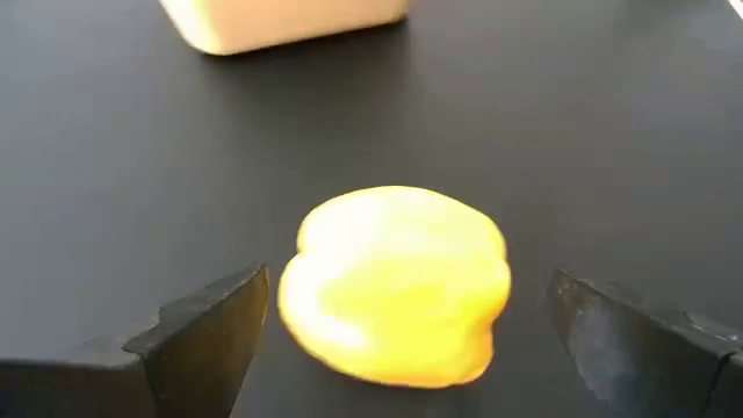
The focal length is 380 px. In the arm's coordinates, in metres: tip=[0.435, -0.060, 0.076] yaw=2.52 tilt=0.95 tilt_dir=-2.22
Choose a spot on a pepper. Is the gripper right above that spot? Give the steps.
Pepper: pixel (395, 285)
Going straight down, the gripper lands at: (408, 280)
Error right in the image ≈ -0.003 m
Error up in the image ≈ -0.001 m
Image right, in the arm's axes = (cos(yaw), sin(yaw)) = (cos(2.52), sin(2.52)) = (-0.813, 0.582)
Image up, in the arm's axes = (-sin(yaw), cos(yaw)) = (-0.582, -0.813)
Move = error right × image right + error up × image up = -0.003 × (-0.813, 0.582) + (-0.001) × (-0.582, -0.813) = (0.003, -0.001) m
New position = tip + move = (0.435, -0.060) + (0.003, -0.001) = (0.438, -0.061) m
Distance to move = √(0.003² + (-0.001)²) = 0.003 m
Lined up (within 0.02 m)? 0.003 < 0.02, so yes
